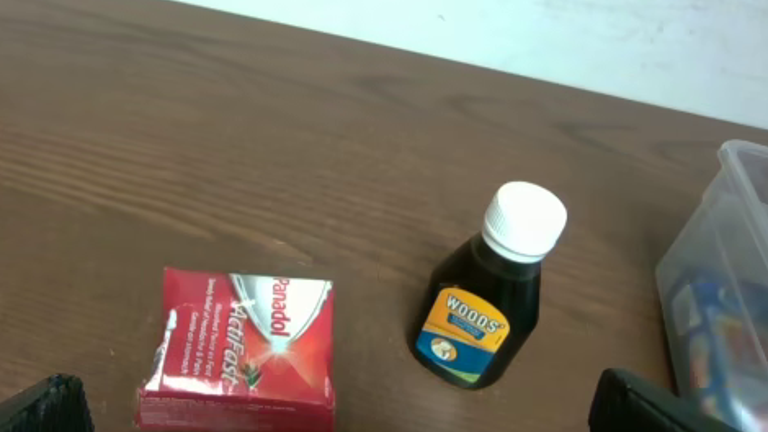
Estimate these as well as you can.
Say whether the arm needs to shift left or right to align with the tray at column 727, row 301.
right
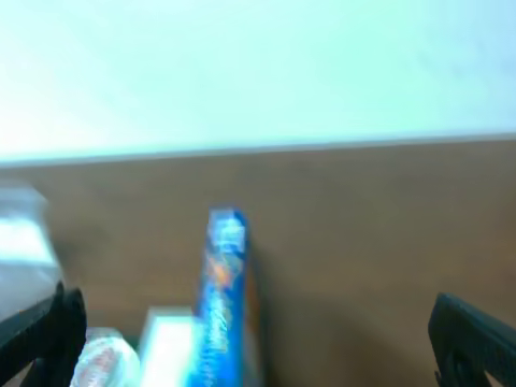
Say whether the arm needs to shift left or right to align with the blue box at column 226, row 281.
left
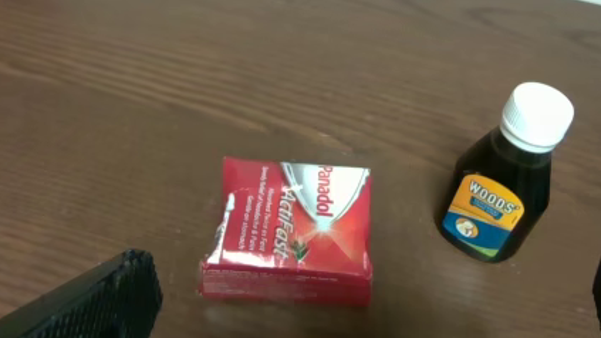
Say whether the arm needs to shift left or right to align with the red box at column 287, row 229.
left
